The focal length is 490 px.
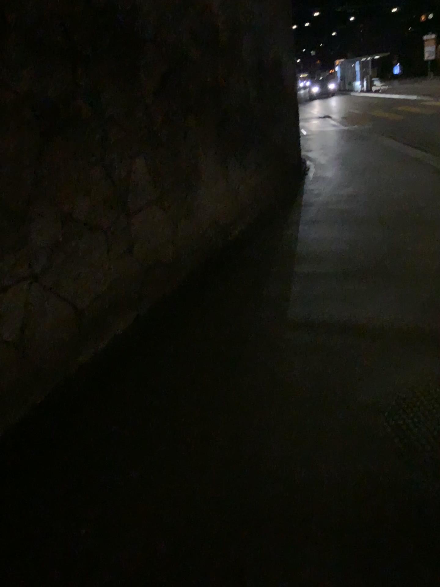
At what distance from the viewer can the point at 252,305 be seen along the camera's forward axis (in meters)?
3.52

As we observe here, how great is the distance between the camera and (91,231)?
3.01 metres

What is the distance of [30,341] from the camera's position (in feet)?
8.38

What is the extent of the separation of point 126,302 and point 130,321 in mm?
149

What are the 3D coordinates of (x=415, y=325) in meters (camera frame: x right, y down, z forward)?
(1.20, 0.24, 2.98)

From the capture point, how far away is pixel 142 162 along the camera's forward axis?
348cm

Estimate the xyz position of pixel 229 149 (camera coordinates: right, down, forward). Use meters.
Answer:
(0.10, -1.39, 4.93)

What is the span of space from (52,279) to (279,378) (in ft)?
4.44

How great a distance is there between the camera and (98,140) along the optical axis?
3023 millimetres

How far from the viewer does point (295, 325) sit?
316 cm

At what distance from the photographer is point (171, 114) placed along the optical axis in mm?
3904

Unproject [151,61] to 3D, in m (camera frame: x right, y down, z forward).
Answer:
(-0.49, -1.63, 3.54)

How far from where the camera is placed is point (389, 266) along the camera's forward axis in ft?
12.9

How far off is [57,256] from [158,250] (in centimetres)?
110

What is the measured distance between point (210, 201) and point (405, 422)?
296cm

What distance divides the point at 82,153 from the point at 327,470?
218 cm

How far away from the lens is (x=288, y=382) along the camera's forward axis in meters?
2.56

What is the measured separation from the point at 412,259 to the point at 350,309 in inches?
42.9
